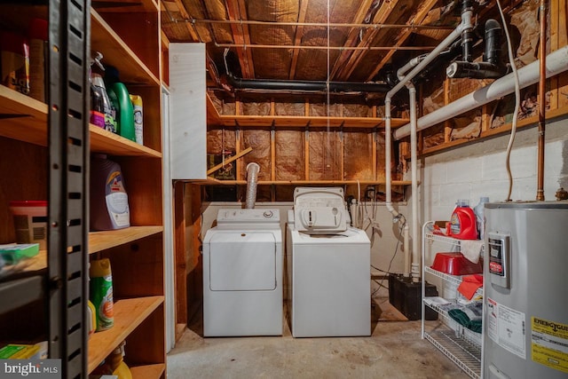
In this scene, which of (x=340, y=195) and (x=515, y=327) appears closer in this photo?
(x=515, y=327)

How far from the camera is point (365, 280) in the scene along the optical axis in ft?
7.10

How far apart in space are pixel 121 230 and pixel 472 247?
77.3 inches

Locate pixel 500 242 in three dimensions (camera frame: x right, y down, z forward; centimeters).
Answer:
(94, 23, 109)

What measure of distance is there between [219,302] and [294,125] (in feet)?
6.68

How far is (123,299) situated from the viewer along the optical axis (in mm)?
1061

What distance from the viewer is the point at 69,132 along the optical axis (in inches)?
18.9

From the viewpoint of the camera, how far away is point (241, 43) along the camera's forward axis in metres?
2.21

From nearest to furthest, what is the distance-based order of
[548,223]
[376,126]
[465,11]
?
[548,223]
[465,11]
[376,126]

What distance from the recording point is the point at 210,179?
2.22 metres

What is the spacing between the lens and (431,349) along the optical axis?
2.01 metres

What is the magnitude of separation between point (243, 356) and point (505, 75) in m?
2.80

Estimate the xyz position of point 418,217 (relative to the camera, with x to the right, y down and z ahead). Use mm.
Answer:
(1407, 297, 2617)

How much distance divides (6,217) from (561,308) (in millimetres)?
1881

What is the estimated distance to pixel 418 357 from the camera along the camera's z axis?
1.91m

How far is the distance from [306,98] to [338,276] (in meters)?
2.03

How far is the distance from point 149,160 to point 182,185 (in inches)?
49.7

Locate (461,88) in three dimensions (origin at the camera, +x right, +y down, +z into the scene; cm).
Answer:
(155, -88, 218)

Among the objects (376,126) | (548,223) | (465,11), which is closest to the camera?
(548,223)

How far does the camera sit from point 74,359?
0.48m

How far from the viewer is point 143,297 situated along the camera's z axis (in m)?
1.08

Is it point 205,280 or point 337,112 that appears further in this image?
point 337,112

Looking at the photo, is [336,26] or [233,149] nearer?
[336,26]
